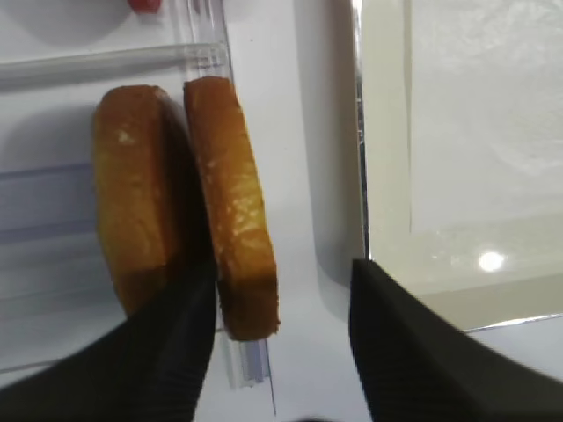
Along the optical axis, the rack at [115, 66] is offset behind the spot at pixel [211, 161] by 3 inches.
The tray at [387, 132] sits 9 inches from the camera.
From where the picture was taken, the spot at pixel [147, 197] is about 5 inches away.
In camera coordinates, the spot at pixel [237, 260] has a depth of 5 inches.
